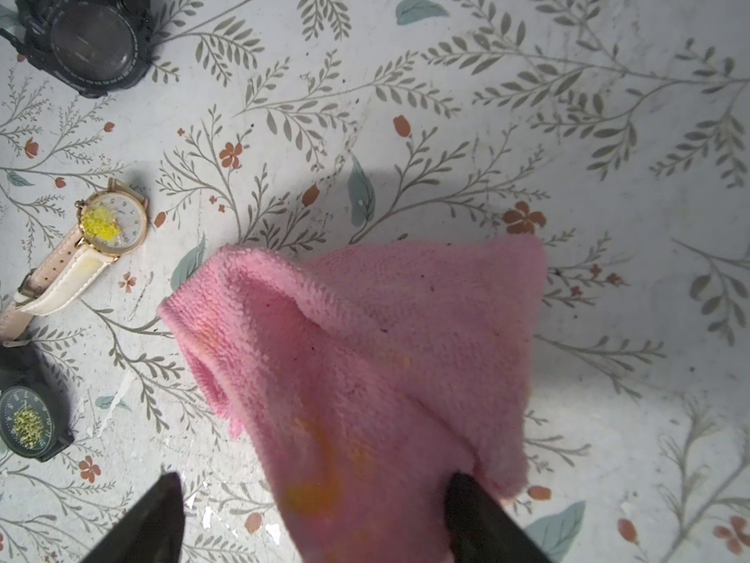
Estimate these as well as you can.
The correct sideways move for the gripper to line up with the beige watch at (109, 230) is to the left.
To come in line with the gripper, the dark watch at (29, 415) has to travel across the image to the right.
